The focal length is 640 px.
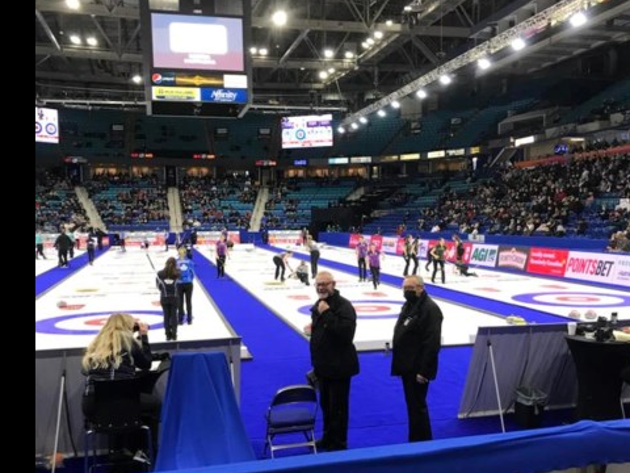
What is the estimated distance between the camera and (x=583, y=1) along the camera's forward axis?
17042 mm

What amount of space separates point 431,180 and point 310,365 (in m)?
42.4

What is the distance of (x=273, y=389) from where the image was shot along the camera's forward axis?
779 centimetres

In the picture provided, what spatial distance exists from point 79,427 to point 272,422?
1.75 m

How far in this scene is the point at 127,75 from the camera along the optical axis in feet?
131

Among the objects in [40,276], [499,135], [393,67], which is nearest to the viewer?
[40,276]

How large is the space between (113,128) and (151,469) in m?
53.8

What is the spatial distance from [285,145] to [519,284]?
13.3 m

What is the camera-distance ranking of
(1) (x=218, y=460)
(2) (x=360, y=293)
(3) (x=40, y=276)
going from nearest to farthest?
(1) (x=218, y=460)
(2) (x=360, y=293)
(3) (x=40, y=276)

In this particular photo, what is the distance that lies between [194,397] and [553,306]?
33.5 feet

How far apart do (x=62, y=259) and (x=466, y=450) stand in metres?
22.0

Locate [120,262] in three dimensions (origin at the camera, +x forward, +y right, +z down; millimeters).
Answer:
(27302, -8168, 1111)

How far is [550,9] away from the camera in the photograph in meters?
18.4

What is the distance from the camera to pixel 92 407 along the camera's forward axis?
5016 mm

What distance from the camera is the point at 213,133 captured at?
57719mm

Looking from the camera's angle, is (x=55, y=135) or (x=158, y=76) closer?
(x=158, y=76)

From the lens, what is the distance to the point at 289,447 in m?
5.88

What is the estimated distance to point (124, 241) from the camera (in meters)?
37.6

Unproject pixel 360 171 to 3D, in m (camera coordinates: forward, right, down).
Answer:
(60.12, 4.25, -5.99)

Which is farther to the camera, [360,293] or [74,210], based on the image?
[74,210]

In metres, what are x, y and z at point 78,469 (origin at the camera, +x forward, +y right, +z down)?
(5.55, -2.08, 2.05)

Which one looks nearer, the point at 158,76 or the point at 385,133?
the point at 158,76

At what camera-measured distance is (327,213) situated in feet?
161
